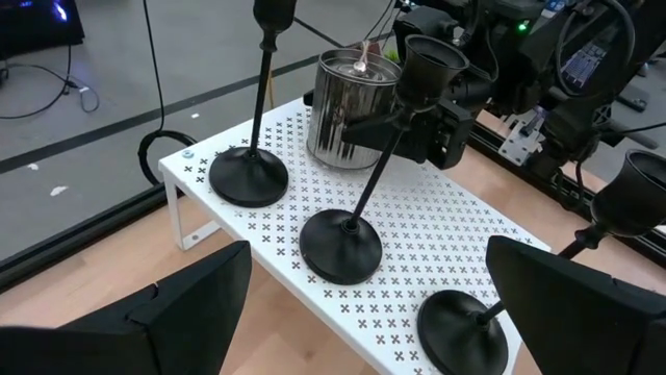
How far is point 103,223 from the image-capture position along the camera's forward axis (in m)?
0.370

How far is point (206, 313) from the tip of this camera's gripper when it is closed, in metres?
0.052

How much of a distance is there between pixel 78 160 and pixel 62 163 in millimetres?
56

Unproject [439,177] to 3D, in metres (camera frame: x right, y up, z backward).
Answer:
(0.116, 0.015, -0.375)

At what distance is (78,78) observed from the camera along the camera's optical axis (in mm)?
1859

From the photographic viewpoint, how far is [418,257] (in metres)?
0.293

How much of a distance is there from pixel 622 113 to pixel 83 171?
6.393 ft

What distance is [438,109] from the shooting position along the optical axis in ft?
0.951

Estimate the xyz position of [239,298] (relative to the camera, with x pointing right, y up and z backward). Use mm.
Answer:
(-28, -31, -97)

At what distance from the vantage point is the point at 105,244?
1.219ft

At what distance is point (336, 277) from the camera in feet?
0.825

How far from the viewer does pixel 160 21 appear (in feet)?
8.207

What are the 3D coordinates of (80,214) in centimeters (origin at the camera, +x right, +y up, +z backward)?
(-100.0, -8.9, -130.8)

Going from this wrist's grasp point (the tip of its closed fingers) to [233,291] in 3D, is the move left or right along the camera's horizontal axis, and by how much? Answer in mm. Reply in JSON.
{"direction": "left", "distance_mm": 38}

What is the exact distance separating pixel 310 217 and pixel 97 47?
2517 mm

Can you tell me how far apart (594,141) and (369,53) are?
47.5cm

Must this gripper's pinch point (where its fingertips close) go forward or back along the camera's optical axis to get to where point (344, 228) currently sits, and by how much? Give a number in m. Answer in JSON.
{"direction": "forward", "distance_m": 0.147}

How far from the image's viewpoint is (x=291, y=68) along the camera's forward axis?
2.510m

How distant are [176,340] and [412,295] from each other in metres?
0.224

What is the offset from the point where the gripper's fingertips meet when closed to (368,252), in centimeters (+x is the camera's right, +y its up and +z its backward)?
(1.6, -2.9, -15.5)

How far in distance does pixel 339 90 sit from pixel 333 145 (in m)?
0.054

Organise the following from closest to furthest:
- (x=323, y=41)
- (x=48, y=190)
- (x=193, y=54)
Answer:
(x=48, y=190) < (x=193, y=54) < (x=323, y=41)

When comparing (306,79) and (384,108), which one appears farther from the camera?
(306,79)

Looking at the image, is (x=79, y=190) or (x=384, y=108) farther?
(x=79, y=190)

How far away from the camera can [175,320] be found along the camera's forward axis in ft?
0.218

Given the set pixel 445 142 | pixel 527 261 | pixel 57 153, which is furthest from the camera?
pixel 57 153

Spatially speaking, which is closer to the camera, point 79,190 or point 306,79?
point 79,190
